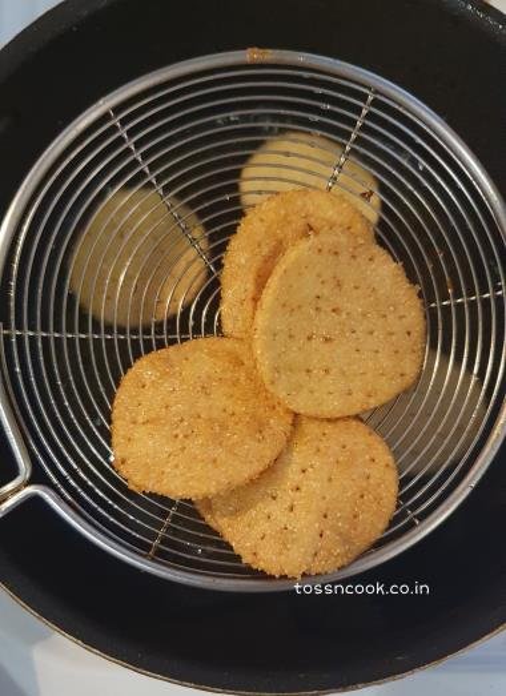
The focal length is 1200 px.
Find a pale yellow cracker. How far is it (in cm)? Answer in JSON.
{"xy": [313, 501], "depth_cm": 39.9}
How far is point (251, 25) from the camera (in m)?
0.397
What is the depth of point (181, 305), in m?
0.425
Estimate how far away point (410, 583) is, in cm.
41.7
